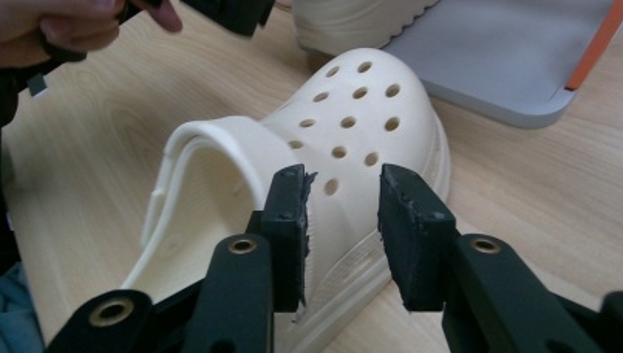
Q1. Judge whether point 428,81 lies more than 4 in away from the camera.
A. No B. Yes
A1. B

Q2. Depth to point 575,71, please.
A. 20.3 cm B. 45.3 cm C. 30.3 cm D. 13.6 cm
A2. A

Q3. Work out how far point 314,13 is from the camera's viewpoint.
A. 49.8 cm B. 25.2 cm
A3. B

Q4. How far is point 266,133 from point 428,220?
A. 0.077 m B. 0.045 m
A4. A

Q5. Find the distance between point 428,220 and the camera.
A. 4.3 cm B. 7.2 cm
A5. B

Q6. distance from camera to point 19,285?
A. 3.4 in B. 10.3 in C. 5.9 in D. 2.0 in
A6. B

